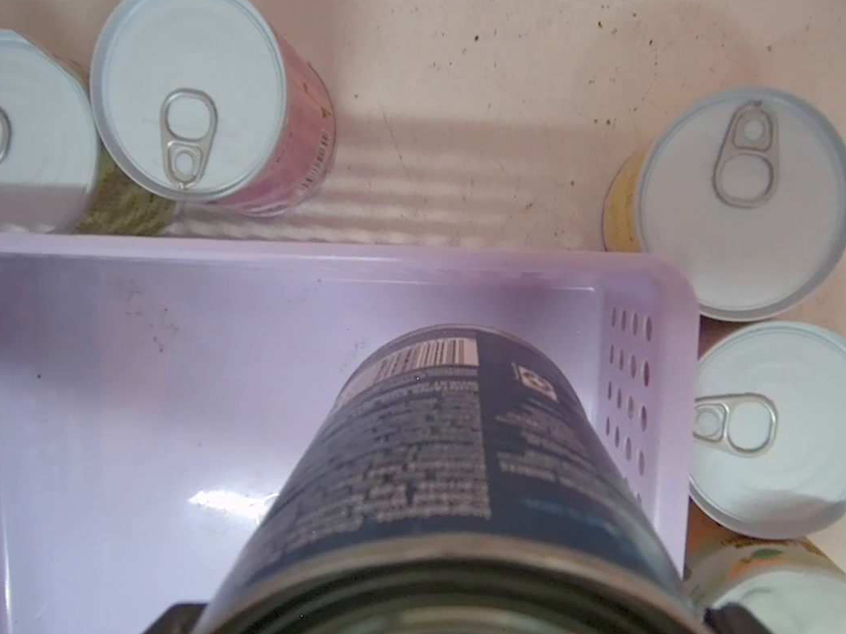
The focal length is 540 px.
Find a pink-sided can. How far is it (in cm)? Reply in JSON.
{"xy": [216, 120], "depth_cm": 20.2}
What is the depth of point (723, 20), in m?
0.241
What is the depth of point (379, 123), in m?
0.256
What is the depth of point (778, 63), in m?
0.241
